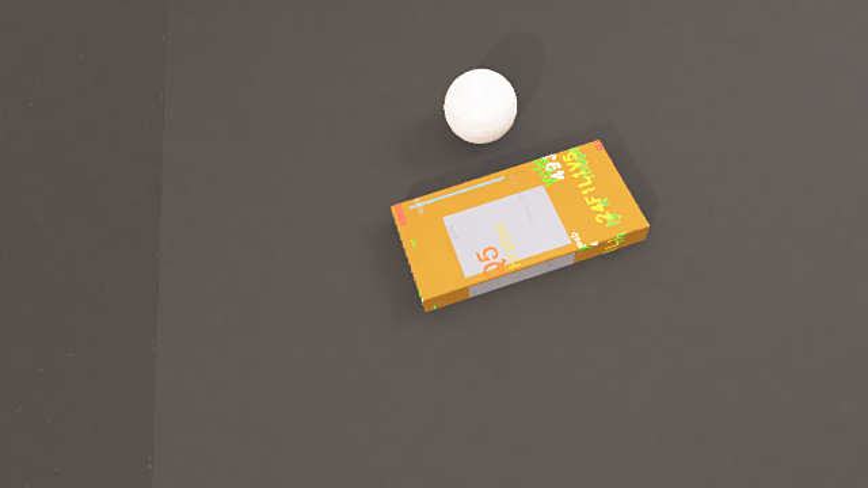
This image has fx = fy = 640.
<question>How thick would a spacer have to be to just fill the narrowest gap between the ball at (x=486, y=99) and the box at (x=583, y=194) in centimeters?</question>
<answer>3</answer>
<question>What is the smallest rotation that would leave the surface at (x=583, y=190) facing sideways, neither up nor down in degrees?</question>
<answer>90</answer>
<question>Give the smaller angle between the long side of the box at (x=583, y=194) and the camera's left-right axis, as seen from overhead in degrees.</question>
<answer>17</answer>
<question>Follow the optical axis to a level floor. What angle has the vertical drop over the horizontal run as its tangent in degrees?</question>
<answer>59</answer>
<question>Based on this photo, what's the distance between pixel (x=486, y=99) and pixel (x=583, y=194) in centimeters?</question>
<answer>10</answer>
